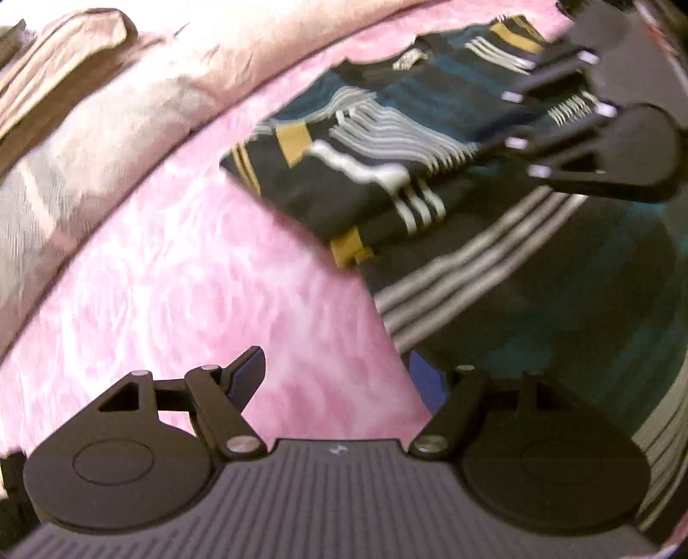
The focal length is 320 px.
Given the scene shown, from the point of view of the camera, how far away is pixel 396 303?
207 mm

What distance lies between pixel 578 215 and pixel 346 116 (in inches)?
9.22

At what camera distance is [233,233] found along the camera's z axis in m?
0.261

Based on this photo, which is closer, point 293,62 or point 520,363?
point 520,363

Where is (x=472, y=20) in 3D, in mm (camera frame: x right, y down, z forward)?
(209, -423, 357)

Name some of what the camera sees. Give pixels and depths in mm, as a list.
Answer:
- pink bedspread (215,280): 246 mm

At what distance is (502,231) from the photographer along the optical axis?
0.693ft

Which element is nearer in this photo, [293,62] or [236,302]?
[236,302]

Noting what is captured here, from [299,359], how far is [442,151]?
0.653ft

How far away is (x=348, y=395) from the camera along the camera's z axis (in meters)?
0.191

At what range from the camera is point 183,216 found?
0.286 m

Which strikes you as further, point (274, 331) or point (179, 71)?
point (179, 71)

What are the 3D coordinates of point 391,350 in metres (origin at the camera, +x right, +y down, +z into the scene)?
(0.030, 0.043, 0.199)

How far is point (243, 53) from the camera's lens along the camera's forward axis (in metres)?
0.315

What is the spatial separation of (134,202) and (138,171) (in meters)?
0.041

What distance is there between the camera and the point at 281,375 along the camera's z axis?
8.06 inches

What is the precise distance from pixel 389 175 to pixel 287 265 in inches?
4.14

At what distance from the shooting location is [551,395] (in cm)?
7.7
